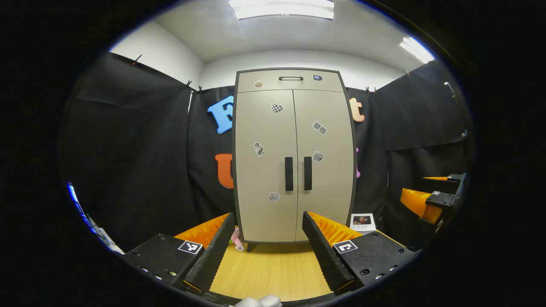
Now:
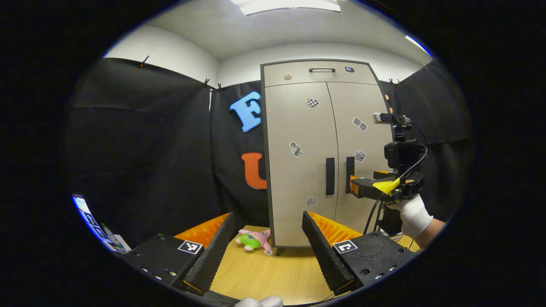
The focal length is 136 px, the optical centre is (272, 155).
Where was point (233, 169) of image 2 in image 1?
[207, 168]
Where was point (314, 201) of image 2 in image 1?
[276, 197]
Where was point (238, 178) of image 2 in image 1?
[211, 178]
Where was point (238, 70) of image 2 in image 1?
[219, 73]
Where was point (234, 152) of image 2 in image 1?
[208, 152]
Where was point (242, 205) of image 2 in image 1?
[213, 202]
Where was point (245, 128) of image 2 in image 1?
[219, 130]
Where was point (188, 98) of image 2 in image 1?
[170, 98]
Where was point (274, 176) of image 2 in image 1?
[238, 174]
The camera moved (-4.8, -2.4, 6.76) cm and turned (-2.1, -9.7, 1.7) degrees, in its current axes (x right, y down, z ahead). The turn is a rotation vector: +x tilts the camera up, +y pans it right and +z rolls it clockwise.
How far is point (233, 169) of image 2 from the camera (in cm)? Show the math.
Same point in image 1: (207, 168)
Lens distortion: too large to triangulate
Depth ≈ 105.4 cm
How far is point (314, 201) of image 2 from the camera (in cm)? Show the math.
Same point in image 1: (276, 197)
Lens distortion: too large to triangulate
Depth ≈ 48.9 cm
